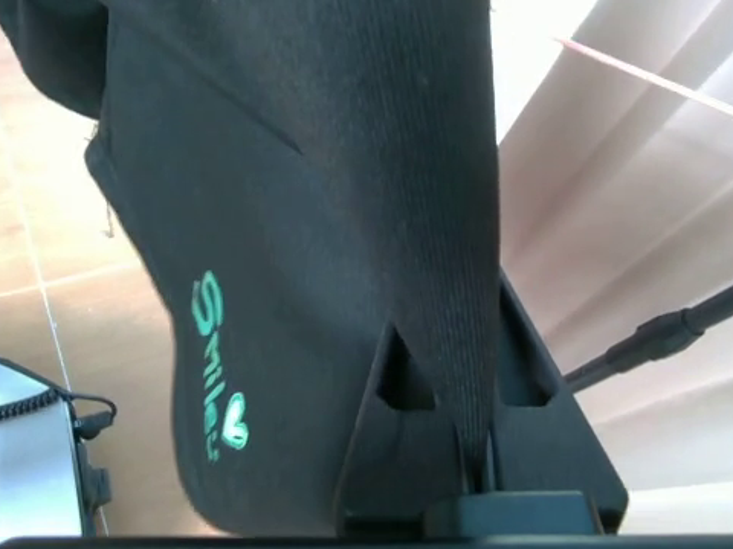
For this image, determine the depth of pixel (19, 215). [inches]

about 47 inches

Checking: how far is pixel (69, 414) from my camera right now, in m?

about 0.78 metres

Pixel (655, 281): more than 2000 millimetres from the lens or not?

no

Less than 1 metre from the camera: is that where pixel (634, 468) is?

yes

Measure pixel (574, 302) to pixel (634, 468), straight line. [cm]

about 31 centimetres

